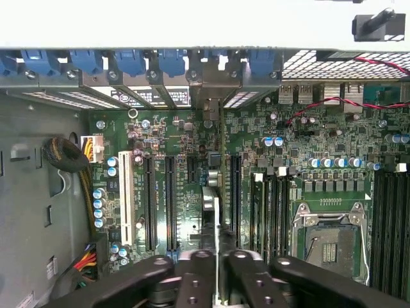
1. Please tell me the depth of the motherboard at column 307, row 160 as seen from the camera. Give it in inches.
10 in
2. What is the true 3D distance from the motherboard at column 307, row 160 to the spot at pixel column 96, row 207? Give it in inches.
8 in
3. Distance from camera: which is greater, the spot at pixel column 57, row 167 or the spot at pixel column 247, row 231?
The spot at pixel column 247, row 231
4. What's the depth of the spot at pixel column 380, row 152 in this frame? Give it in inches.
10 in
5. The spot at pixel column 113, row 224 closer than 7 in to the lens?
No
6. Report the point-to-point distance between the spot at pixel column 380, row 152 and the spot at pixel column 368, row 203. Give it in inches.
2 in
